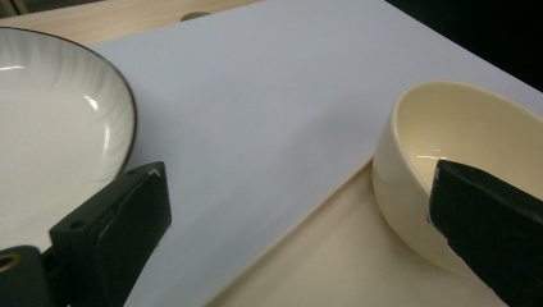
**Is it the case that the bowl at pixel <466, 145> lies farther from the camera than the white plate at pixel <58, 140>? Answer yes or no.**
yes

**From the camera's point of view, is point <465, 181> more than 4 cm away? Answer yes or no.**
yes

**Tell me how far into the scene point <121, 28> sits, measured from the camera. Answer in a sentence.**
It's about 28.6 cm away.

**the depth at point <503, 161>? Answer in a sentence.**
The camera is 18.5 cm from point <503, 161>.

**As seen in the photo, which lies farther from the camera: point <316, 196> or point <359, 288>? Answer in a sentence.**
Point <316, 196> is further.

**How much is the distance from the white plate at pixel <58, 140> to the bowl at pixel <466, 145>? Tell me briefly.**
Estimated: 27.2 cm.

**Please estimate how far point <423, 123> lies from point <359, 288>. Tell me briefly.**
Looks like 12.0 cm.

**Compute the norm of the vector from point <138, 94> to point <121, 28>. Tell me briefly.**
About 12.5 cm, straight-line.

